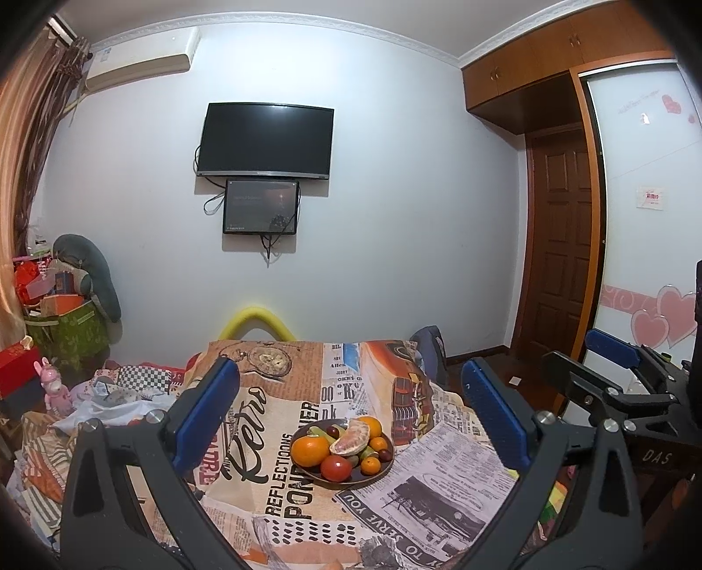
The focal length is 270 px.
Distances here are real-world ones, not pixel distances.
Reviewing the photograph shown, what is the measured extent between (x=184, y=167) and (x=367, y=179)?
108.4 cm

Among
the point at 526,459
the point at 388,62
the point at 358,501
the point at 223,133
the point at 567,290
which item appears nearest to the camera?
the point at 526,459

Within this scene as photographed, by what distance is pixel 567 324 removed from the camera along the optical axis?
1.582 metres

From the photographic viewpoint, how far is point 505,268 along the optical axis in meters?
2.052

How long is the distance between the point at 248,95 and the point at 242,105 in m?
0.131

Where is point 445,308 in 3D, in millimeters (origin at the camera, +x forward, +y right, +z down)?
(1894, 686, 193)

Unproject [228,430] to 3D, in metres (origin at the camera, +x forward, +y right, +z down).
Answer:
(0.448, -0.250, 0.301)

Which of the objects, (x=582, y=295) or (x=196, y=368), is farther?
(x=582, y=295)

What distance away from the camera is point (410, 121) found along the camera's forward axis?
155.3 cm

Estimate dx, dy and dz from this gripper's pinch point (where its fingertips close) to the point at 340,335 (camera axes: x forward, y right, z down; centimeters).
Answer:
(153.2, -7.0, 29.3)

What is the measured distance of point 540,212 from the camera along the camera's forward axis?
5.913 feet

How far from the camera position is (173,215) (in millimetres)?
1220

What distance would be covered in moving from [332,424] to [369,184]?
4.499ft

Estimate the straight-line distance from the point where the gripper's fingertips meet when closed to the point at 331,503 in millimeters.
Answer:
363

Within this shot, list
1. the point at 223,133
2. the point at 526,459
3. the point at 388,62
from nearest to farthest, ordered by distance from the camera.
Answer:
the point at 526,459 → the point at 223,133 → the point at 388,62

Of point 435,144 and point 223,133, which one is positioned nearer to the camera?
point 223,133

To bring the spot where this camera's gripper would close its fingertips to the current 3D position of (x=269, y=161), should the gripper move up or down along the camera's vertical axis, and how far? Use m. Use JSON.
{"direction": "up", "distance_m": 0.677}

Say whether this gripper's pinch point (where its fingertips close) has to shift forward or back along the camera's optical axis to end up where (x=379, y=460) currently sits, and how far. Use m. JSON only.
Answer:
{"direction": "forward", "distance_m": 0.281}

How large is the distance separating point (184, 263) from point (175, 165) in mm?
563

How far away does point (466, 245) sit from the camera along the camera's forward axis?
1.860 metres

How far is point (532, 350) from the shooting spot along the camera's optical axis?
1894 millimetres

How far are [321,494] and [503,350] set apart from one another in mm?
2394

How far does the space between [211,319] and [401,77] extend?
2020 millimetres

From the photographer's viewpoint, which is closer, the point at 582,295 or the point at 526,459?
the point at 526,459

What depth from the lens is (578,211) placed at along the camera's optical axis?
1444mm

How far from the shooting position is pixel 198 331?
1370 millimetres

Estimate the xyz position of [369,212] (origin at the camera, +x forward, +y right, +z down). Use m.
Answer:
(1.579, 0.106, -0.420)
